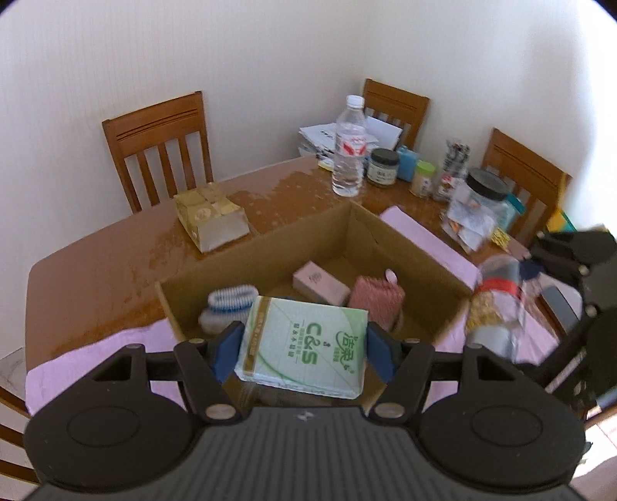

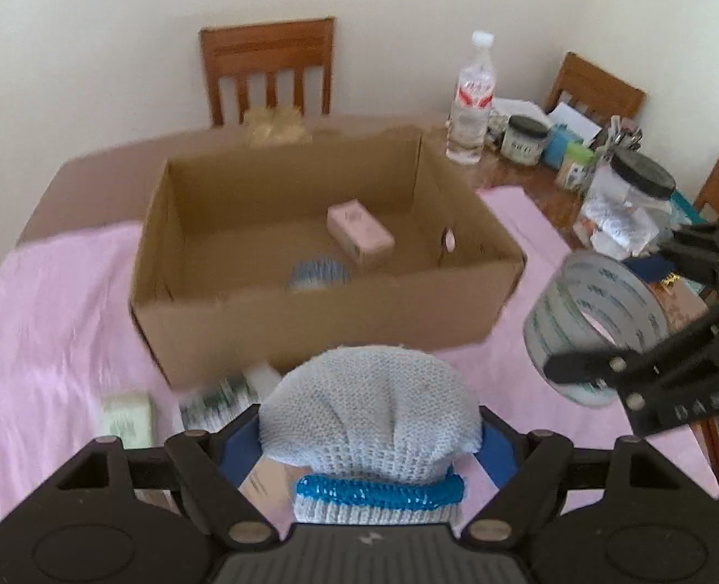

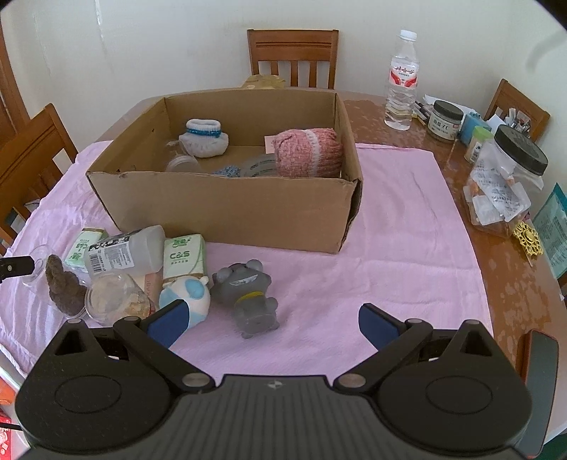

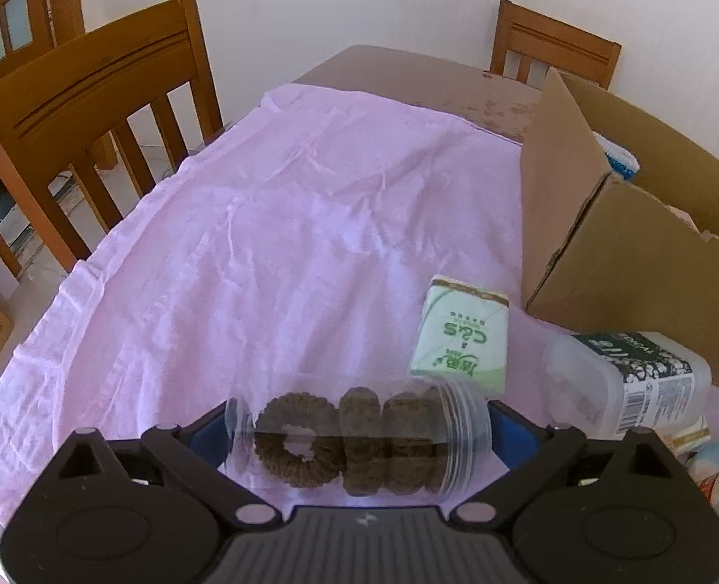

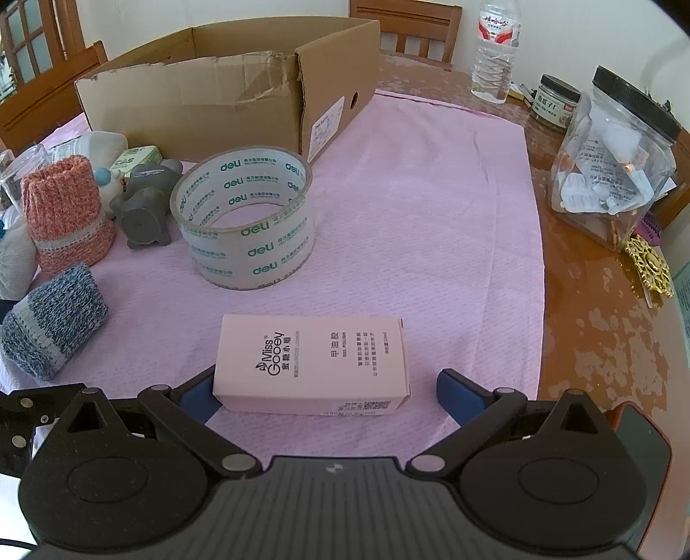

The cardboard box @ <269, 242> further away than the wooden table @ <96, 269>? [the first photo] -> No.
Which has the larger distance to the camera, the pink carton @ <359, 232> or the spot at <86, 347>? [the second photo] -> The farther one is the pink carton @ <359, 232>.
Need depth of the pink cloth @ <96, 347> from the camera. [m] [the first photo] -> 0.309 m, roughly.
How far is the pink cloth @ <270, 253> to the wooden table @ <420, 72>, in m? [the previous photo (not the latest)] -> ~0.436 m
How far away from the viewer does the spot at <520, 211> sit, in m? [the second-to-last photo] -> The depth is 0.277 m.
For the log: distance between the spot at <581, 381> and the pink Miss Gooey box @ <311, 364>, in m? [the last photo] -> I'd say 0.164 m.
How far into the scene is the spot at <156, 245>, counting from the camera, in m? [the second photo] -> Somewhere near 0.310 m.
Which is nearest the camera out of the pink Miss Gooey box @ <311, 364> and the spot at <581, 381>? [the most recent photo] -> Should be the pink Miss Gooey box @ <311, 364>.
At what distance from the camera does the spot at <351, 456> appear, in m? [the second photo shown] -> 0.114 m or so.
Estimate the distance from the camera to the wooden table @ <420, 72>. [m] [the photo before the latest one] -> Estimated at 0.490 m.
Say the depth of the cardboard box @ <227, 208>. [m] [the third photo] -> Estimated at 0.247 m.
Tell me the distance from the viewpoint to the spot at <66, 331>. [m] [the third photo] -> Around 0.066 m.
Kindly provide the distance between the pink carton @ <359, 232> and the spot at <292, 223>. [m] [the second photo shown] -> Around 0.092 m.
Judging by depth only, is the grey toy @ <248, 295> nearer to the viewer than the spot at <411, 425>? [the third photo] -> No.
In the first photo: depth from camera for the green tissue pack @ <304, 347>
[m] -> Around 0.122 m.
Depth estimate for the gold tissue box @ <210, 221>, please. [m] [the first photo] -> Depth: 0.439 m.
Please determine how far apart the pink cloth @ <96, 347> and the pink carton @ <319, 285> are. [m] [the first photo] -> About 0.332 m apart.
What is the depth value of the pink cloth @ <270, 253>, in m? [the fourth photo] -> 0.221 m from the camera.
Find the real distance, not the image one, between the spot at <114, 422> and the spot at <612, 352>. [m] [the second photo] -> Looks like 0.335 m.
